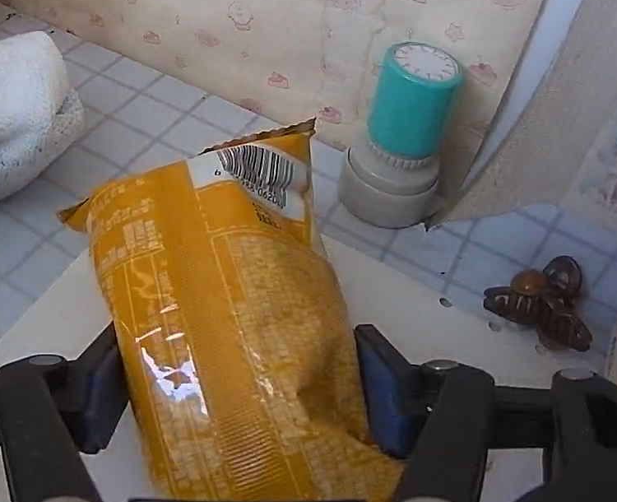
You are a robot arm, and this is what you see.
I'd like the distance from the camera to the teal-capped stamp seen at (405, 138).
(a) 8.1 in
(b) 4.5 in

a

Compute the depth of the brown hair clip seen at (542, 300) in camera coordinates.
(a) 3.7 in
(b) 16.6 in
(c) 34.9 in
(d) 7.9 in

d

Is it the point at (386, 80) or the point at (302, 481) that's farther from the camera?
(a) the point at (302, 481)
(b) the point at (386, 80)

b

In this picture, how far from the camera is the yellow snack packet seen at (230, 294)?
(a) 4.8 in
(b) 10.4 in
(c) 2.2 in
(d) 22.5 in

a

